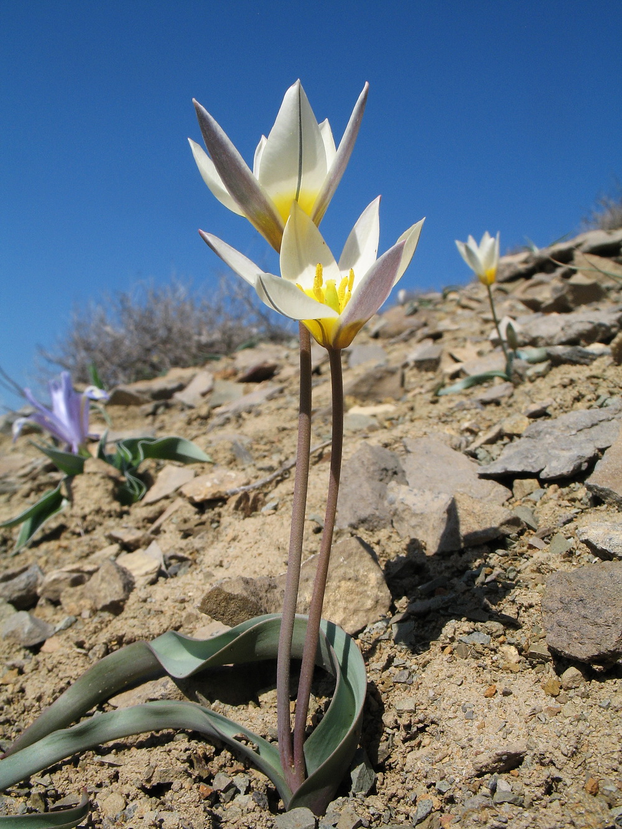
Question: Edge to edge, how wide is the purple flower (centimeters)? Number only.
Answer: 6.0

Question: Looking at this picture, how long is the pink-tinged petal at column 241, row 179 (centimeters)? Number only.
Answer: 4.3

Question: What is the longest dimension of the flower stem at column 293, row 565 (centimeters)? Number only.
Answer: 11.9

